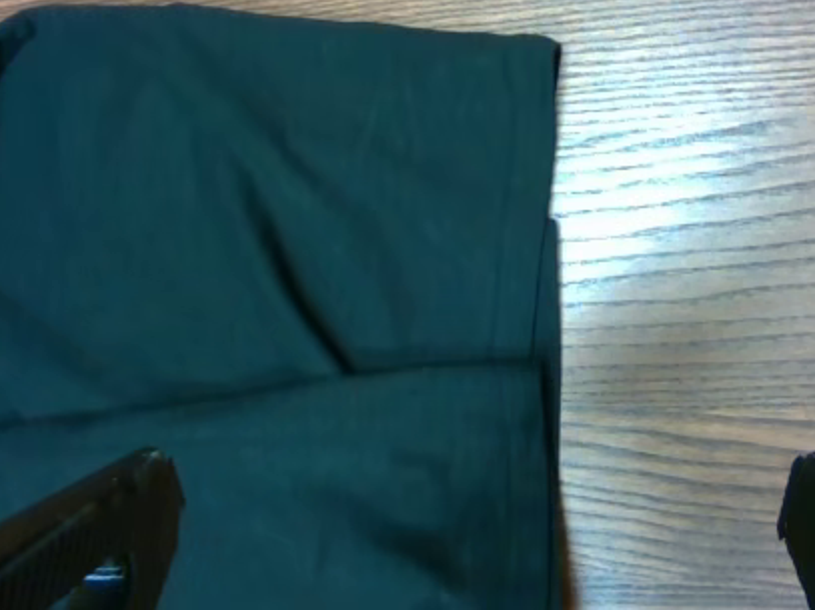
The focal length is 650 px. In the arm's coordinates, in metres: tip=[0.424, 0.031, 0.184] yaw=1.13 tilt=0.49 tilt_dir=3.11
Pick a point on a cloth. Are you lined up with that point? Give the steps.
Cloth: pixel (203, 231)
Where the gripper would land: (574, 335)
Offset right in the image ≈ -0.183 m
Offset up in the image ≈ 0.048 m
Image right, in the arm's axes = (cos(yaw), sin(yaw)) = (cos(1.13), sin(1.13)) = (0.427, 0.904)
Image up, in the arm's axes = (-sin(yaw), cos(yaw)) = (-0.904, 0.427)
Move = offset right · image right + offset up · image up = -0.183 · (0.427, 0.904) + 0.048 · (-0.904, 0.427) = (-0.122, -0.145) m
Goal = tip + move = (0.424, 0.031) + (-0.122, -0.145) = (0.302, -0.114) m
Distance to move = √((-0.122)² + (-0.145)²) = 0.189 m
Lined up (within 0.02 m)? 0.189 ≥ 0.02, so no
